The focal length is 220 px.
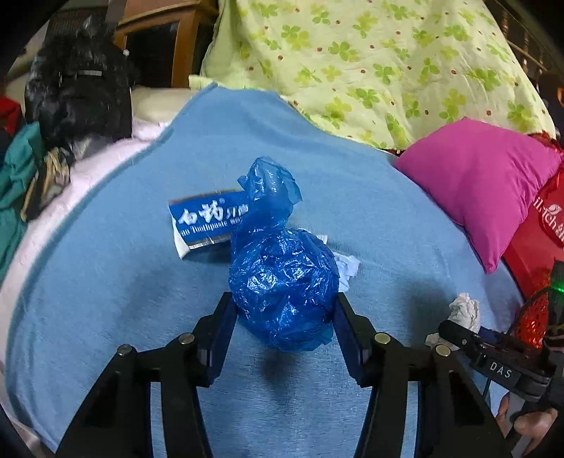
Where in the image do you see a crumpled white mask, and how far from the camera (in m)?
(347, 268), 0.179 m

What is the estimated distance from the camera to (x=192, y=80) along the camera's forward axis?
54.5 centimetres

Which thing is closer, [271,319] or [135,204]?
[271,319]

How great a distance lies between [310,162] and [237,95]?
28.7 centimetres

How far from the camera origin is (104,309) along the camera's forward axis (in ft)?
0.431

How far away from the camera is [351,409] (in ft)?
0.389

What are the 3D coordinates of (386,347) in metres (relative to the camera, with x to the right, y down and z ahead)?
(0.040, 0.040, 0.068)

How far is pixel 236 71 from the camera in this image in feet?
2.194

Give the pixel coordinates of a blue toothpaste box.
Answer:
[204, 222]

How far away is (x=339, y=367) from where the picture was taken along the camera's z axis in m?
0.143

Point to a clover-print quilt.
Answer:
(370, 63)

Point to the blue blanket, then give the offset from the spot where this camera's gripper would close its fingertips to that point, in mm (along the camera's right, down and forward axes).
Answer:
(141,299), offset (-116, 13, 18)

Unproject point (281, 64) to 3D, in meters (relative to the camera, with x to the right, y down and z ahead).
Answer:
(-0.001, -0.616, 0.562)

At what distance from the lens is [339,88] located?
66.2 cm

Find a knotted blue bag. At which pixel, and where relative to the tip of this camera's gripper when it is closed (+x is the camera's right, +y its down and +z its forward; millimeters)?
[282,282], offset (1, -16, -31)

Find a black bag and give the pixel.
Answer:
(78,95)

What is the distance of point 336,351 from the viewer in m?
0.153

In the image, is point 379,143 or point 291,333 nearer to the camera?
point 291,333

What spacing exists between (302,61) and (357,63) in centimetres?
23.5

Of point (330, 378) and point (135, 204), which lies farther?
point (135, 204)

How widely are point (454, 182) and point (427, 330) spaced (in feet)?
1.088

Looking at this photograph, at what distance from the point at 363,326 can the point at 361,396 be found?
9.5 cm

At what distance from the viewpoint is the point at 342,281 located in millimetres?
176
